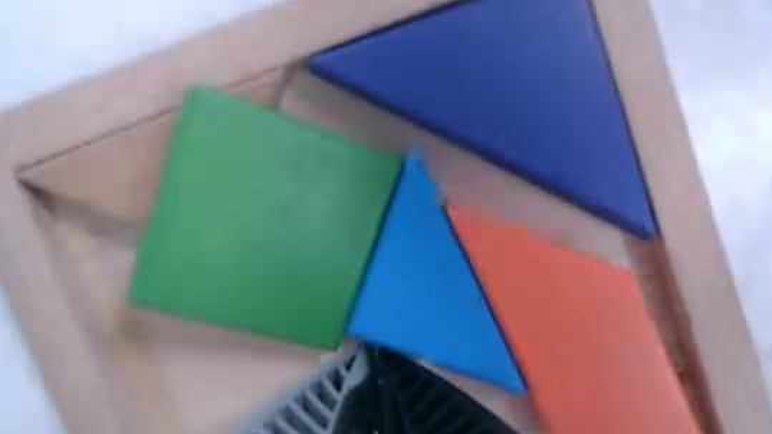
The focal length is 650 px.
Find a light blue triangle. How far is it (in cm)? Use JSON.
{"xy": [427, 286], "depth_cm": 11.4}
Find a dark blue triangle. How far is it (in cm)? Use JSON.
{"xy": [506, 71], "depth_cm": 10.9}
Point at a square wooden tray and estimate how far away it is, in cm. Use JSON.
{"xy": [693, 194], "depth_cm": 11.3}
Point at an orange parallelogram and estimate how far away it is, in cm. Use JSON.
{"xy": [593, 354], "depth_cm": 11.6}
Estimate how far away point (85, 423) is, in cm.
11.8
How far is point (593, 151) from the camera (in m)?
0.111
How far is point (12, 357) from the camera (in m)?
0.121
